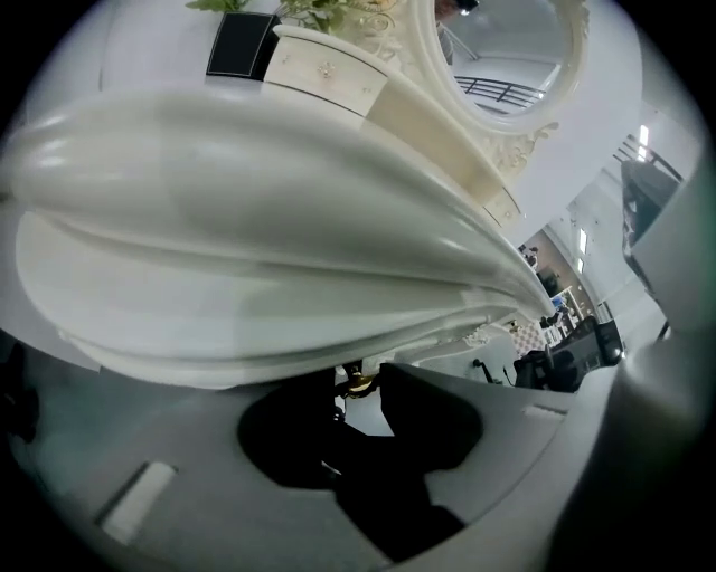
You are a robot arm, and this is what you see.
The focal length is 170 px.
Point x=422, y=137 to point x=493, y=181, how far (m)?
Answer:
Roughly 0.222 meters.
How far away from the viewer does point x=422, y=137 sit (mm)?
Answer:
Its depth is about 306 millimeters.
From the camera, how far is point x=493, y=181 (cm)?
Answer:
Around 33.2 centimeters.
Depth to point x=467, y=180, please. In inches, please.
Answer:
About 15.4 inches from the camera.
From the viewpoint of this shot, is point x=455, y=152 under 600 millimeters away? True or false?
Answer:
True
